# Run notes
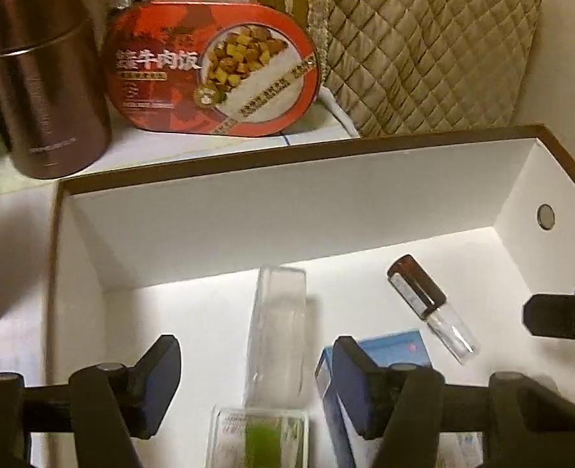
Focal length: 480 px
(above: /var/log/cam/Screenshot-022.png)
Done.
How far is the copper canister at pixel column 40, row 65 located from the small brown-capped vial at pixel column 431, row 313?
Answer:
36.6 centimeters
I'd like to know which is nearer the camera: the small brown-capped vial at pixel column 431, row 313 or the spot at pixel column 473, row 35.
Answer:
the small brown-capped vial at pixel column 431, row 313
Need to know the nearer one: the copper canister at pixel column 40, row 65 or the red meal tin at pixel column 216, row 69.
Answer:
the copper canister
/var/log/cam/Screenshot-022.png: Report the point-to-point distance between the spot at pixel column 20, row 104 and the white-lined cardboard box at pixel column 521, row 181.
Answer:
42.5 centimeters
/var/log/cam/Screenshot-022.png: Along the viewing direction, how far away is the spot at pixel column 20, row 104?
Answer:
35.5 centimeters
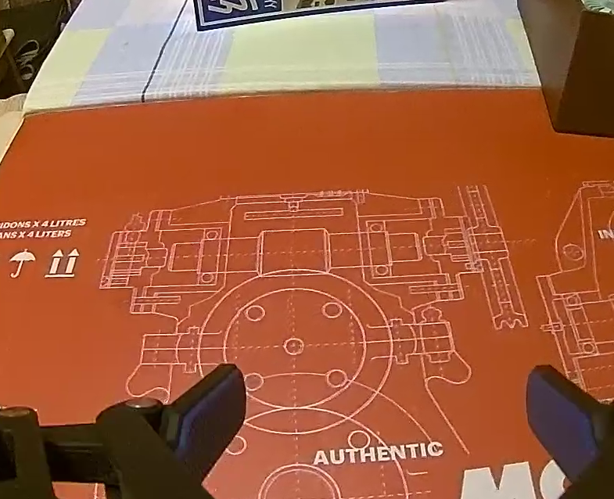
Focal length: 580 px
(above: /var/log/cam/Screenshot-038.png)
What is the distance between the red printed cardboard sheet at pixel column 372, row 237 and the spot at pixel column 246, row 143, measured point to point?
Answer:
14.1 centimeters
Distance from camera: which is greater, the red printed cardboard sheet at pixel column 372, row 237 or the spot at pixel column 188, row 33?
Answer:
the spot at pixel column 188, row 33
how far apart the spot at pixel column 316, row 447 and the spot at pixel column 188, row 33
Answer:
45.7 centimeters
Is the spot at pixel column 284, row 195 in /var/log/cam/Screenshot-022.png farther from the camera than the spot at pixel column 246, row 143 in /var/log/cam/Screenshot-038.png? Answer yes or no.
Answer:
no
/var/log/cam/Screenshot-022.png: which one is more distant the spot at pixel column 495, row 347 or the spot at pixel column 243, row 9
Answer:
the spot at pixel column 243, row 9
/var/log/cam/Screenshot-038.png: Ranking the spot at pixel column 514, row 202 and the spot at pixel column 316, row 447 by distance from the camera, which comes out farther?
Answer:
the spot at pixel column 514, row 202
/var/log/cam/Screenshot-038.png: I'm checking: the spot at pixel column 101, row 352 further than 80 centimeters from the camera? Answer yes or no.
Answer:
no
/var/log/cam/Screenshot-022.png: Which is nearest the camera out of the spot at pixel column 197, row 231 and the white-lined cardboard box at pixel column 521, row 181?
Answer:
the spot at pixel column 197, row 231
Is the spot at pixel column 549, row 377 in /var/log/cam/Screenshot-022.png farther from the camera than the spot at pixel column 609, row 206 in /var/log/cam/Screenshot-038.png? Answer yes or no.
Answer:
no
